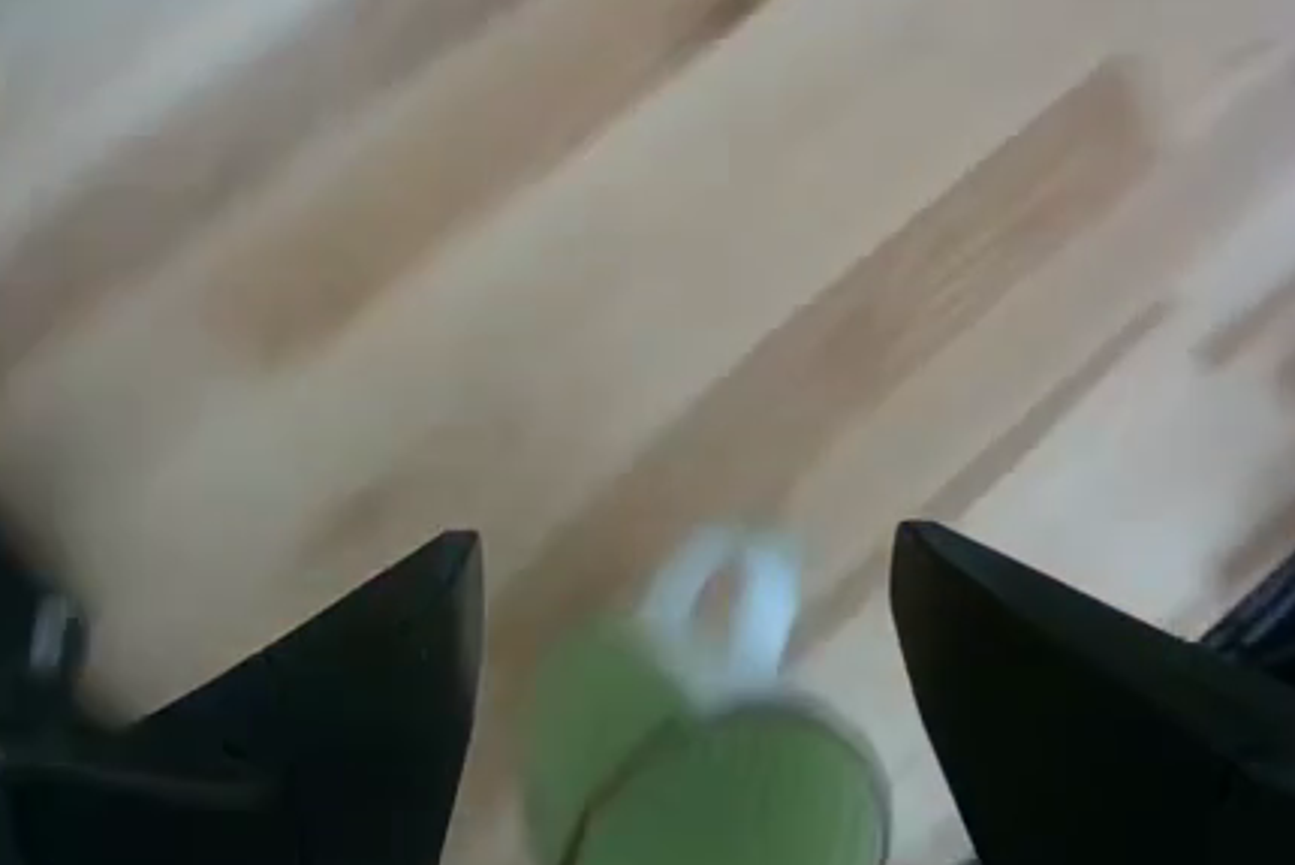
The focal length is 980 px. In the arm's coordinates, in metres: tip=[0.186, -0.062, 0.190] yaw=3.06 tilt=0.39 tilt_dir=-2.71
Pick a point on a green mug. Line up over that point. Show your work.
Green mug: pixel (718, 788)
Where the gripper would land: (404, 360)
Error right in the image ≈ 0.059 m
Error up in the image ≈ -0.098 m
Image right, in the arm's axes = (cos(yaw), sin(yaw)) = (cos(3.06), sin(3.06)) = (-0.997, 0.082)
Image up, in the arm's axes = (-sin(yaw), cos(yaw)) = (-0.082, -0.997)
Move = error right × image right + error up × image up = 0.059 × (-0.997, 0.082) + (-0.098) × (-0.082, -0.997) = (-0.051, 0.103) m
New position = tip + move = (0.186, -0.062) + (-0.051, 0.103) = (0.135, 0.041) m
Distance to move = √((-0.051)² + 0.103²) = 0.115 m
Lined up before the move (within 0.02 m)? 0.115 ≥ 0.02, so no
